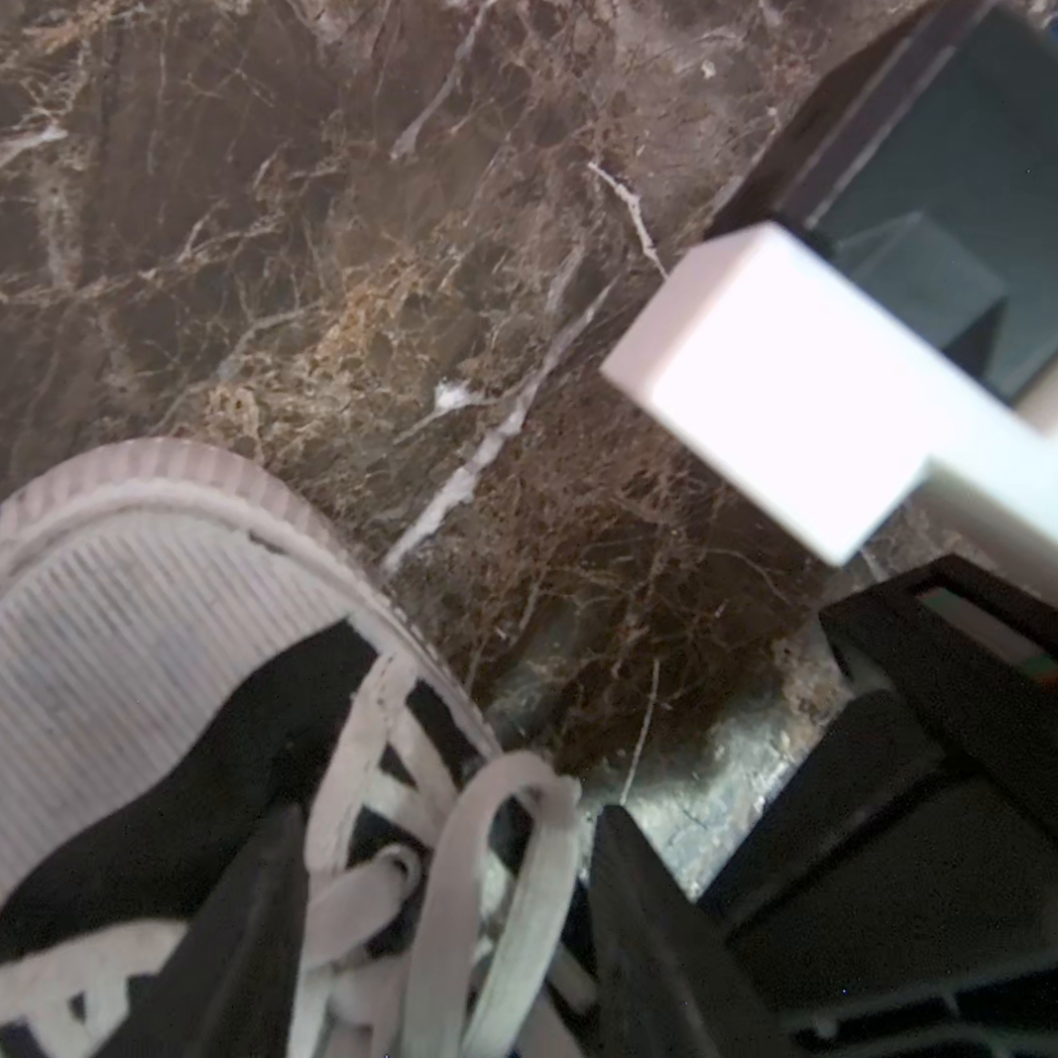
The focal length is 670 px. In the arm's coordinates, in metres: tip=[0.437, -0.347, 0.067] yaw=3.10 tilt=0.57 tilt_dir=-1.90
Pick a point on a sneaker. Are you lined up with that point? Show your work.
Sneaker: pixel (163, 671)
Spot straight below the gripper: (423, 810)
Error right in the image ≈ -0.040 m
Error up in the image ≈ 0.022 m
Image right, in the arm's axes = (cos(yaw), sin(yaw)) = (cos(3.10), sin(3.10)) = (-0.999, 0.042)
Image up, in the arm's axes = (-sin(yaw), cos(yaw)) = (-0.042, -0.999)
Move = error right * image right + error up * image up = -0.040 * (-0.999, 0.042) + 0.022 * (-0.042, -0.999) = (0.039, -0.024) m
Goal = tip + move = (0.437, -0.347) + (0.039, -0.024) = (0.476, -0.371) m
Distance to move = sqrt(0.039^2 + (-0.024)^2) = 0.046 m
Lined up (within 0.02 m)? 0.046 >= 0.02, so no
